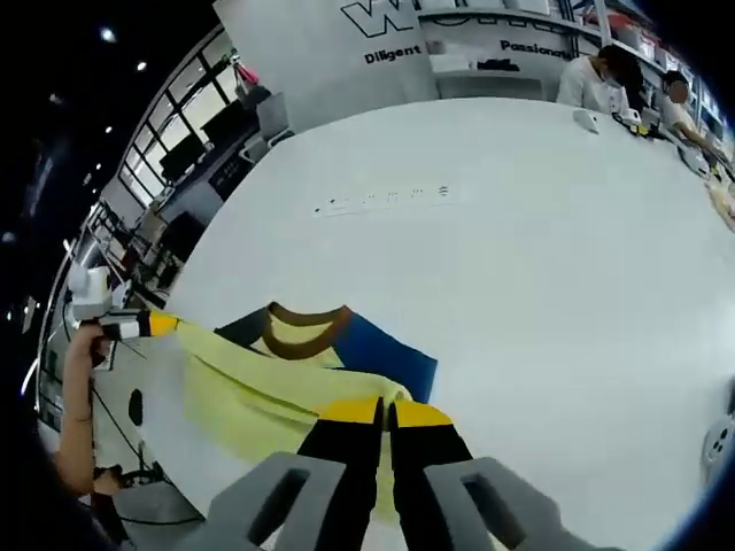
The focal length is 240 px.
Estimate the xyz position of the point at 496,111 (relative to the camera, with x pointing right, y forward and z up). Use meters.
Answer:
(0.331, 0.498, 0.502)

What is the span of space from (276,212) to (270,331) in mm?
298

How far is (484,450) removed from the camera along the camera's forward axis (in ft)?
0.539

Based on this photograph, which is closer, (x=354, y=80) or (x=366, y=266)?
(x=366, y=266)

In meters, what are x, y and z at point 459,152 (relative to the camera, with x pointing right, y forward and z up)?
(0.157, 0.410, 0.269)

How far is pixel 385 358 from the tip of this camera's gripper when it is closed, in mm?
111

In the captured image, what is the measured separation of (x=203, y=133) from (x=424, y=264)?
4.167 metres

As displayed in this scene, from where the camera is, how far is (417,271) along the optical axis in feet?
0.945

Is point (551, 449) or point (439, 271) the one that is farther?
point (439, 271)

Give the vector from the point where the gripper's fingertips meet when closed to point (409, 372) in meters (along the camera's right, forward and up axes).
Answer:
(0.016, 0.094, -0.027)

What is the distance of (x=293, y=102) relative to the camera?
1583 mm

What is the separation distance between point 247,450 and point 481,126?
75.6 centimetres

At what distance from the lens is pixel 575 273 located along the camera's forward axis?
0.219 metres

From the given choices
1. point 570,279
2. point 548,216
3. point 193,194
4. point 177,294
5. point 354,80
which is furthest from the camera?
point 193,194

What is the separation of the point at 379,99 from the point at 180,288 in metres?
0.997

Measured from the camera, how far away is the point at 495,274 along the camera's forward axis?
25.4 centimetres

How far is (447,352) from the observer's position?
0.226 m

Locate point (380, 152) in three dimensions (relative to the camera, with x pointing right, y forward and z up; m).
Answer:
(-0.001, 0.492, 0.309)

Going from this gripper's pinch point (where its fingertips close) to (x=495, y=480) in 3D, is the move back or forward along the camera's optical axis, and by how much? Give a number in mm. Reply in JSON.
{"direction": "back", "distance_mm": 84}

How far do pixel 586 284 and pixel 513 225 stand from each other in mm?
124

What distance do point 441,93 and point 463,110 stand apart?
49.24 inches

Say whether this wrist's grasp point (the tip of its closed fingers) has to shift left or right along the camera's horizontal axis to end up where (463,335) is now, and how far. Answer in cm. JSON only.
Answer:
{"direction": "right", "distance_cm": 7.1}

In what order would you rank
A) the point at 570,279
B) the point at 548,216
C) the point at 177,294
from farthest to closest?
the point at 177,294 > the point at 548,216 > the point at 570,279

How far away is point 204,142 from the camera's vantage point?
249.0 cm

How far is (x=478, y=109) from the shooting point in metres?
0.530

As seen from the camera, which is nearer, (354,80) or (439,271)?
(439,271)

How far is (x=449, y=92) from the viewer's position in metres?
1.322
